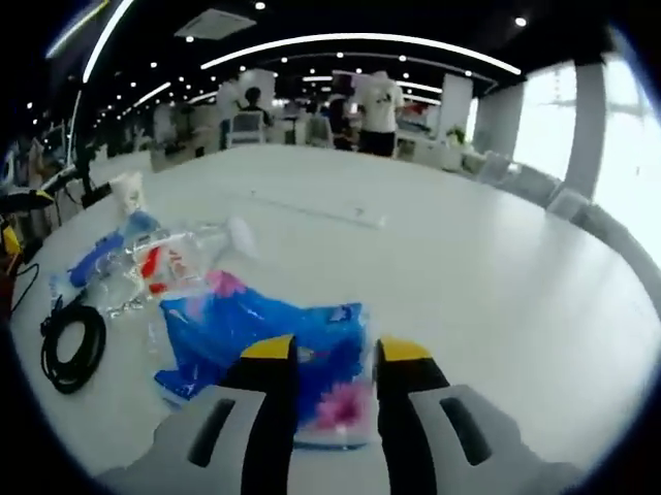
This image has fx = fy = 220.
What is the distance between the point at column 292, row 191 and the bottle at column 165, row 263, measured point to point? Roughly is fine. 1 ft
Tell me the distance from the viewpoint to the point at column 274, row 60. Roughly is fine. 12 ft
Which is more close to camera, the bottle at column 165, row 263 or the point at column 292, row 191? the bottle at column 165, row 263
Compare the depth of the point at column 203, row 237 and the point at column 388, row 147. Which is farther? the point at column 388, row 147
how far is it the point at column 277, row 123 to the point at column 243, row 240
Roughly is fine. 11 ft
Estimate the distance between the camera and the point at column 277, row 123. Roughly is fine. 10 ft
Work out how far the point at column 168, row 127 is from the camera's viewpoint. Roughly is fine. 11 ft
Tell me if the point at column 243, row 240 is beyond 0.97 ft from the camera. no
